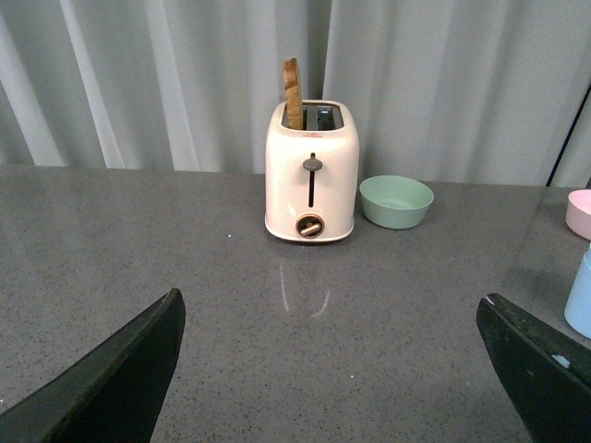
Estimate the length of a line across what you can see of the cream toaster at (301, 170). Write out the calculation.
Real span ≈ 12.1 cm
Opposite edges: (266, 170), (356, 171)
Span in pixels = √((356 - 266)² + (171 - 170)²) = 90 px
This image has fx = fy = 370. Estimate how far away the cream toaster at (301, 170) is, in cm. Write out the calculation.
Depth = focal length × real span / span in pixels = 370 × 12.1 / 90 = 49.7 cm
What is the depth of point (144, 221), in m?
0.61
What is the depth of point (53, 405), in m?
0.06
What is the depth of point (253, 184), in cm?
74.0
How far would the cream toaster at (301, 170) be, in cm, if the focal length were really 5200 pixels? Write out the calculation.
Depth = focal length × real span / span in pixels = 5200 × 12.1 / 90 = 699.1 cm
